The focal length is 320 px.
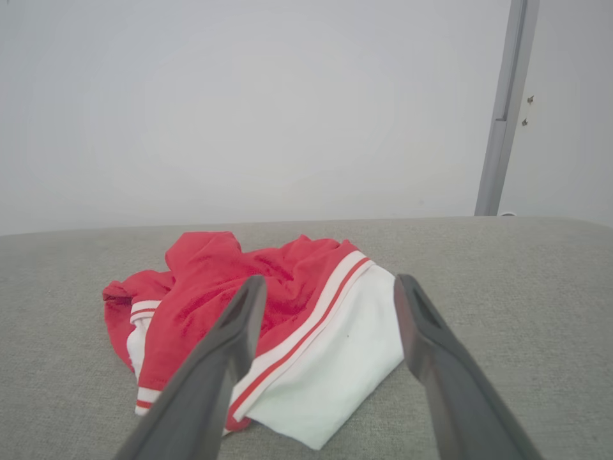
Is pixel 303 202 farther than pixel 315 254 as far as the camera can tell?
Yes

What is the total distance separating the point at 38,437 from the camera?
209 millimetres

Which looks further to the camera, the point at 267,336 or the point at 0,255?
the point at 0,255

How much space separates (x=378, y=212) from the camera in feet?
2.087

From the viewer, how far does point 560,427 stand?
0.579ft

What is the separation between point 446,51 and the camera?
49.3 cm

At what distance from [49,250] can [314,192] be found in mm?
430

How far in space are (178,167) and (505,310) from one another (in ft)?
1.943

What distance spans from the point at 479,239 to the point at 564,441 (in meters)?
0.232

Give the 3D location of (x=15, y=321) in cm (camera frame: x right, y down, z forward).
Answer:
(-28.7, 9.0, 31.2)

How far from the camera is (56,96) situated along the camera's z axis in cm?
57.9

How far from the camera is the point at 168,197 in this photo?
66.2cm

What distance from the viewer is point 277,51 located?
51.5 centimetres

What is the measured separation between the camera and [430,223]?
0.410m

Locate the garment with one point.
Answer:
(272, 307)

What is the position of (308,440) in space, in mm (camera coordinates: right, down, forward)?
(1, 119, 176)

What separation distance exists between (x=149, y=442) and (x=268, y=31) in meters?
0.572

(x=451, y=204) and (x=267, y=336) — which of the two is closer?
(x=267, y=336)
